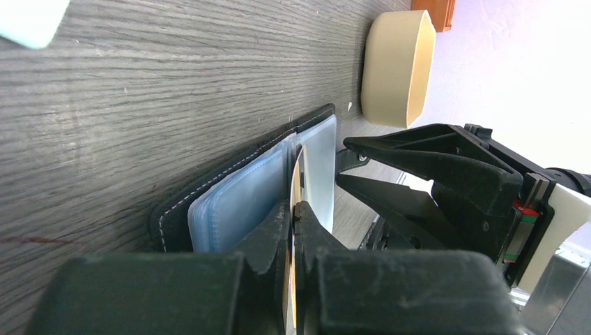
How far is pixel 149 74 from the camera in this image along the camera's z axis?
82mm

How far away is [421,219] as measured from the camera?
0.653 ft

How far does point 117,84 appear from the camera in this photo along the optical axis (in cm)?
7.5

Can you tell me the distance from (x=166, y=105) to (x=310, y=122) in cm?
10.1

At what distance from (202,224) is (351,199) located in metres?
0.233

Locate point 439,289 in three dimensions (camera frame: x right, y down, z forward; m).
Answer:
(0.015, 0.013, 0.032)

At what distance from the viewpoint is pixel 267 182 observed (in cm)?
12.9

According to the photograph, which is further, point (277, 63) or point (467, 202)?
point (467, 202)

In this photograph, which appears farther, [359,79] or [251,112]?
[359,79]

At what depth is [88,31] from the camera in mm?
67

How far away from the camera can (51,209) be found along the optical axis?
66mm

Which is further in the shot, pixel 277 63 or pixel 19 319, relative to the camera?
pixel 277 63

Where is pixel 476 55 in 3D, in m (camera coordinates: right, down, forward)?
(0.386, -0.243, 0.636)

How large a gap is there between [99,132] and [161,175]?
0.023 m

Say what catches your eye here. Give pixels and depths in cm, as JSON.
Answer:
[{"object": "credit card", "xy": [299, 167], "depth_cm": 16.0}]

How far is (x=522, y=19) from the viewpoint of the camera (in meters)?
0.585

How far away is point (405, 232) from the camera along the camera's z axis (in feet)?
0.653

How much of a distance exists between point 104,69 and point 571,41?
785 millimetres
